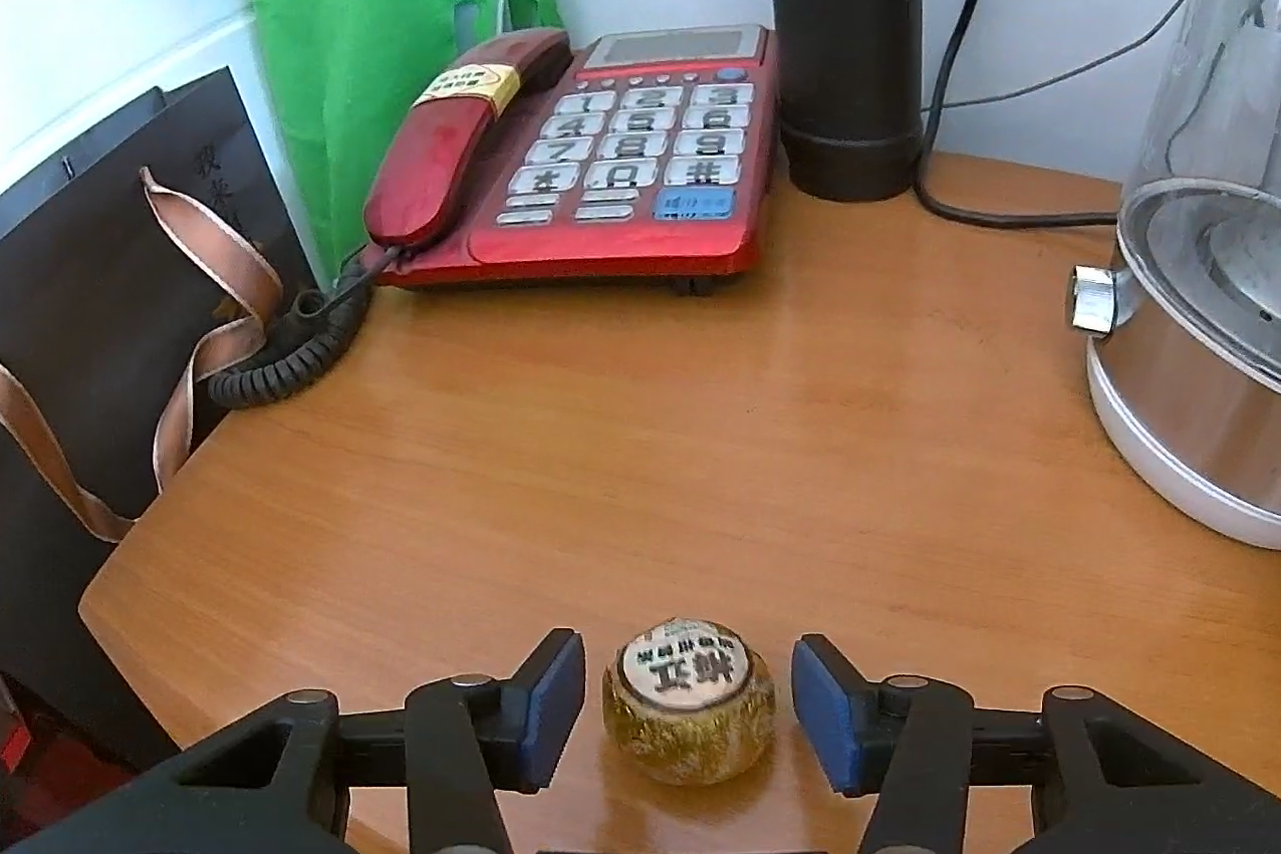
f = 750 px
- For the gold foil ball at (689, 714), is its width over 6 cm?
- no
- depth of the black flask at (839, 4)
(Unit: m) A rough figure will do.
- 0.29 m or so.
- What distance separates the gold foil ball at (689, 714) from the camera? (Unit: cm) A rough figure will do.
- 15 cm or so.
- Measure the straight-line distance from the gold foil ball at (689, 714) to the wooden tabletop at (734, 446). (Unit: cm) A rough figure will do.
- It's about 12 cm.
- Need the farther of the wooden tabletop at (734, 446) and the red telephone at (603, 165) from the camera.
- The red telephone, I'd say.
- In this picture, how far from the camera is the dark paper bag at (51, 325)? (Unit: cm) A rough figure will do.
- I'd estimate 23 cm.
